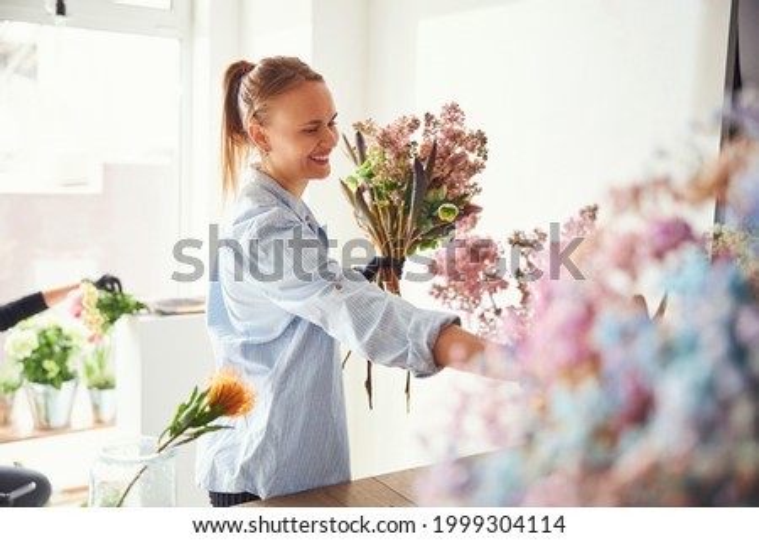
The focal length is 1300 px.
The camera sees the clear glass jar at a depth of 2.16 m.
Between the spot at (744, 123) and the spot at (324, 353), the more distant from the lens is the spot at (324, 353).
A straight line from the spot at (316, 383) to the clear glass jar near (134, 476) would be 0.50 m long.
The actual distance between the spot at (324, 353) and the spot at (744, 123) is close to 1.17 m.
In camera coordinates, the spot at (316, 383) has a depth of 2.55 m.
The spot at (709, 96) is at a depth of 2.89 m.
